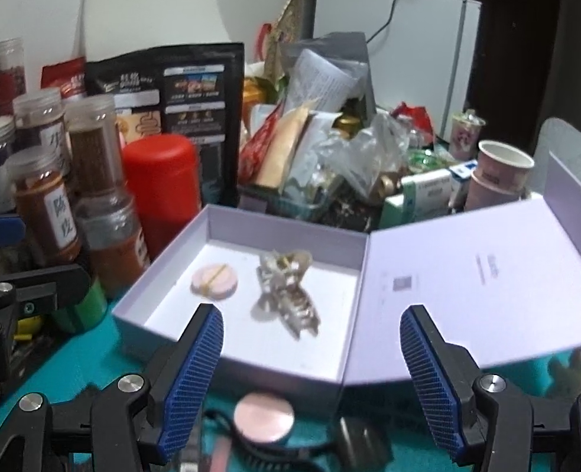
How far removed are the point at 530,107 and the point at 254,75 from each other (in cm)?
358.0

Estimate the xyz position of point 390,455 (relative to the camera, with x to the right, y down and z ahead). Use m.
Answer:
(0.075, 0.174, 0.241)

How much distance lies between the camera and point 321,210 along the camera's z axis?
0.559m

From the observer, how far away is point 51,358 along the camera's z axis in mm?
318

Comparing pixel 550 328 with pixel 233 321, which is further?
pixel 233 321

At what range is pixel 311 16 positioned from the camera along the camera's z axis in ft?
3.656

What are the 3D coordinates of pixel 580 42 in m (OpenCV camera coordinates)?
(2.462, -1.623, 2.023)

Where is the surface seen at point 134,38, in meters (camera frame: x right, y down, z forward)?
(-0.262, -0.319, 0.494)

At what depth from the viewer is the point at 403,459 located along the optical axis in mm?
260

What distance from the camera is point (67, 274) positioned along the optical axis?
137mm

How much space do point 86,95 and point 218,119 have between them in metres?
0.207

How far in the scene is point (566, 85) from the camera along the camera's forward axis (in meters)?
2.379

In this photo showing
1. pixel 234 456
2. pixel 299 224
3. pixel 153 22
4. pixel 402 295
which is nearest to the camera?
pixel 234 456

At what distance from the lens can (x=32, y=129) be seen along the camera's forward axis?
29.9cm

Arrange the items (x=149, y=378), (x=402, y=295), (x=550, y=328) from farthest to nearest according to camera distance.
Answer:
(x=402, y=295) → (x=550, y=328) → (x=149, y=378)

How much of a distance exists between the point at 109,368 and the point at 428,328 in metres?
0.333

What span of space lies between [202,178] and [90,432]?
19.14 inches

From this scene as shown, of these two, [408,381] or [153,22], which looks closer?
[408,381]

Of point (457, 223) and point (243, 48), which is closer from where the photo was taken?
point (457, 223)

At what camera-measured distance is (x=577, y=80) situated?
2139 millimetres

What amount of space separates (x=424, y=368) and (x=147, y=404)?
7.3cm

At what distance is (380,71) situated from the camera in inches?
39.82

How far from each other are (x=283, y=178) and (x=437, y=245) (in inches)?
10.08
